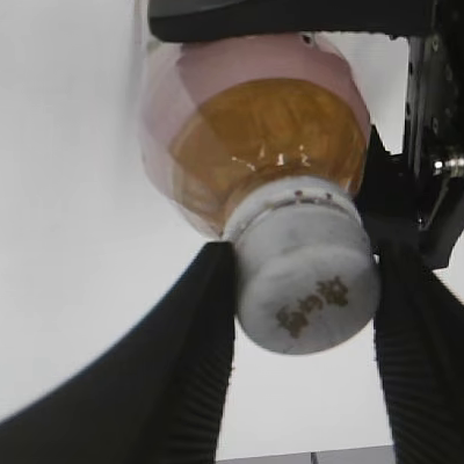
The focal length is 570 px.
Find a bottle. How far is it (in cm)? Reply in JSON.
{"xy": [255, 123], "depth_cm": 13.7}
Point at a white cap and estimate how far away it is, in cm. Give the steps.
Pixel: (309, 283)
Edge pixels: (287, 179), (317, 350)
Size in pixels = sqrt((317 - 287)^2 + (350 - 179)^2) = 174 px
Real size: about 3.5 cm
Depth = focal length * real size / size in pixels = 570 * 3.5 / 174 = 11.5 cm
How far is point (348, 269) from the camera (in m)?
0.11
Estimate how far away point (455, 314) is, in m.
0.09
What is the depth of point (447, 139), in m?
0.17
